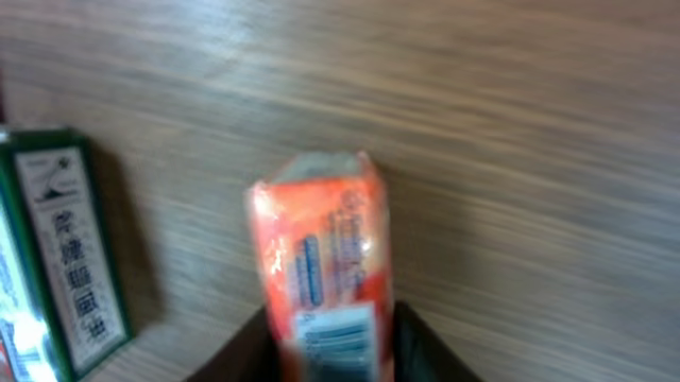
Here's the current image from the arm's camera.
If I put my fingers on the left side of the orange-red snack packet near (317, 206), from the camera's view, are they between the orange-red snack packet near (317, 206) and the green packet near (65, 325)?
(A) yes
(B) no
A
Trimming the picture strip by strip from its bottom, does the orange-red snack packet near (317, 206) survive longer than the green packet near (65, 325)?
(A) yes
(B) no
A
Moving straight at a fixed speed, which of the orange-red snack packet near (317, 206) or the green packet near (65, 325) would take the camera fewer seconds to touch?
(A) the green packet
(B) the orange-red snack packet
B
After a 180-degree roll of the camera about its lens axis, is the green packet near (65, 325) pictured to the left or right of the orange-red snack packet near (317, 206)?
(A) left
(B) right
B
